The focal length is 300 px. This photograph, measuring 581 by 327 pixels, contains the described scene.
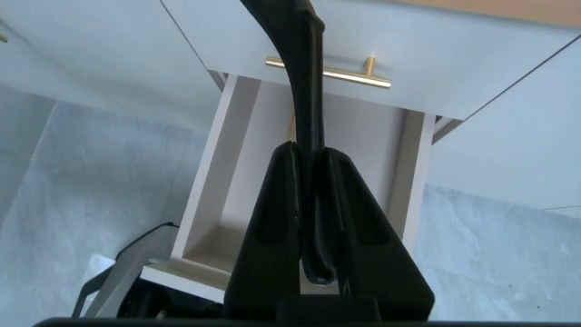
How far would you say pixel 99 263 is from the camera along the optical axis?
0.96 m

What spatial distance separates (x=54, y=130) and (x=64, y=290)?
547mm

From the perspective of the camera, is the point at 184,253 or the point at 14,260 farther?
the point at 14,260

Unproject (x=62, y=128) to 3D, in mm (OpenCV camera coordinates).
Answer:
(-803, -122, 1039)

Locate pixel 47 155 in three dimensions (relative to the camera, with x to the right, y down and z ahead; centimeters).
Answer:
(-84.6, -2.6, 102.9)

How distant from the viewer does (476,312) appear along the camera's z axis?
0.86 meters

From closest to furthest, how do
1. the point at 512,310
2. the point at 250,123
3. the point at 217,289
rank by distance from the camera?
the point at 217,289 < the point at 250,123 < the point at 512,310

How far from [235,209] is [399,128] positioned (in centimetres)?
36.9

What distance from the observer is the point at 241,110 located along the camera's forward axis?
1.800 ft

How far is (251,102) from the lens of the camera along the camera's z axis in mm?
603

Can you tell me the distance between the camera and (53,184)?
1016mm

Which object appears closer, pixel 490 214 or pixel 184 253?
pixel 184 253

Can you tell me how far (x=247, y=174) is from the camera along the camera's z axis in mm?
605

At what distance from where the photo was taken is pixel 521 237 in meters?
0.85

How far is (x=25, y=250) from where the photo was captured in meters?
1.00

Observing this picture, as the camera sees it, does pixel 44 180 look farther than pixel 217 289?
Yes

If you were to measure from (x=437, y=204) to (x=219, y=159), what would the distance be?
2.259 ft

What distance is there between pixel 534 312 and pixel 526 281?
0.284ft

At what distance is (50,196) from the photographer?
1.01m

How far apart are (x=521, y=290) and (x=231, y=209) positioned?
877 mm

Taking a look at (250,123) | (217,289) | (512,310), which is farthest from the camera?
(512,310)

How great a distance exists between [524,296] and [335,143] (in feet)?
2.51

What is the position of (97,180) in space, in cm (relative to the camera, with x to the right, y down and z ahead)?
(-65.2, 5.8, 100.1)
